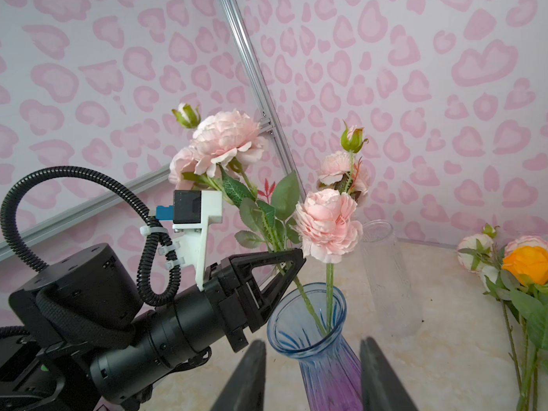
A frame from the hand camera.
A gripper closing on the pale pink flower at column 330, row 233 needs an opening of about 0.05 meters.
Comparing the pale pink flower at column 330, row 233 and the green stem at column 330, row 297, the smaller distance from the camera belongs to the pale pink flower.
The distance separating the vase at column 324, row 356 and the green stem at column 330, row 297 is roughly 0.06 meters.
